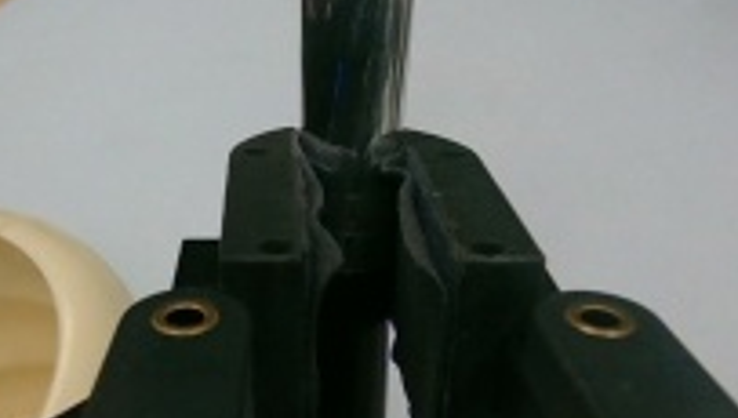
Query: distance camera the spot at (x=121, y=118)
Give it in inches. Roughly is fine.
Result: The spot at (x=121, y=118) has a depth from the camera of 13 in.
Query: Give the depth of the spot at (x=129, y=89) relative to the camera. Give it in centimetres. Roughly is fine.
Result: The z-distance from the camera to the spot at (x=129, y=89) is 35 cm.
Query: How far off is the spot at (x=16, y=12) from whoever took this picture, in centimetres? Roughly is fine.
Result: The distance from the camera to the spot at (x=16, y=12) is 40 cm.
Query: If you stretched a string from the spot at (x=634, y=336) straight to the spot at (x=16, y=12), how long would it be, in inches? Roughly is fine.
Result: As the crow flies, the spot at (x=634, y=336) to the spot at (x=16, y=12) is 16 in.
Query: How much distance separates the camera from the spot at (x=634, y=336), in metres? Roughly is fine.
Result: The range from the camera to the spot at (x=634, y=336) is 0.07 m.
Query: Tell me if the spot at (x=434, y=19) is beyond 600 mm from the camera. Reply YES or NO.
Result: NO.
